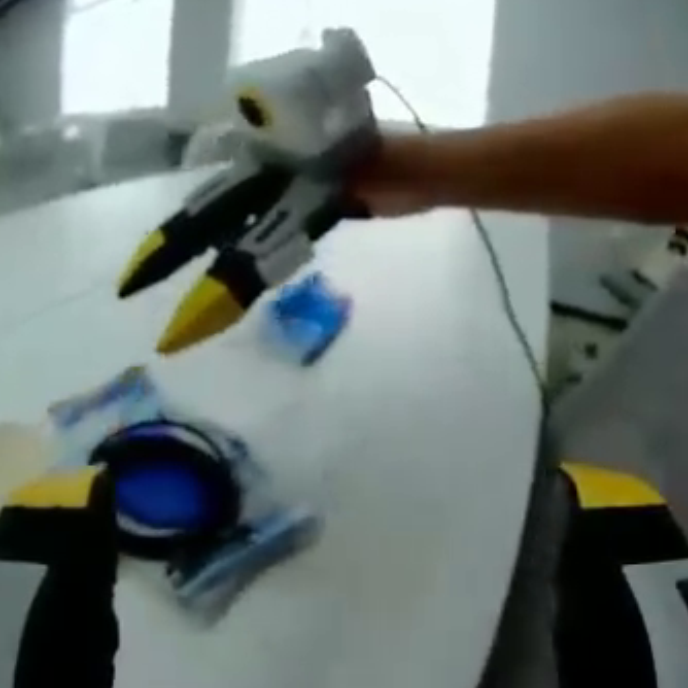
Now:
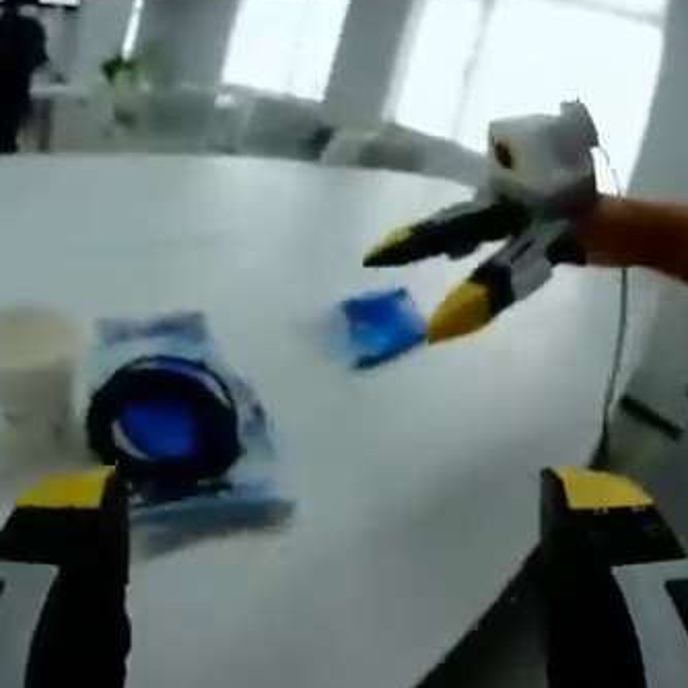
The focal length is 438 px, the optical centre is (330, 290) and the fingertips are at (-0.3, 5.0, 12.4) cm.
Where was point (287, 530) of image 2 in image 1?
[313, 550]
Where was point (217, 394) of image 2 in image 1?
[194, 443]
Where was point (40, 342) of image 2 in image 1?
[16, 463]
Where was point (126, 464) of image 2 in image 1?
[146, 544]
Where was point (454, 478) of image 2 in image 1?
[432, 440]
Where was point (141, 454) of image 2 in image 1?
[155, 531]
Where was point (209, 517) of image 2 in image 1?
[245, 565]
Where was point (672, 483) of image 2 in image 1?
[636, 379]
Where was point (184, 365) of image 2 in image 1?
[149, 426]
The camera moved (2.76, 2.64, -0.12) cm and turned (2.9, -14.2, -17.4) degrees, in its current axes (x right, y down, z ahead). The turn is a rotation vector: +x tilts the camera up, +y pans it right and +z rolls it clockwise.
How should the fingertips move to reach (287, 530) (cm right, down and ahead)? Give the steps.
In image 1: (313, 550)
Lens distortion: too large to triangulate
Depth by eye ≈ 24.2 cm
Right of the camera ≈ -2.7 cm
Down from the camera ≈ 14.9 cm
From the fingertips = (right, down, depth) - fingertips = (-2.7, 14.9, 24.2) - (-0.3, 5.0, 12.4) = (-2.4, 9.9, 11.8) cm
Between the fingers? no
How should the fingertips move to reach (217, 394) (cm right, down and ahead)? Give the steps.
In image 1: (194, 443)
Lens distortion: too large to triangulate
Depth by eye ≈ 32.1 cm
Right of the camera ≈ -8.7 cm
Down from the camera ≈ 8.0 cm
From the fingertips = (right, down, depth) - fingertips = (-8.7, 8.0, 32.1) - (-0.3, 5.0, 12.4) = (-8.4, 3.0, 19.7) cm
Between the fingers? no
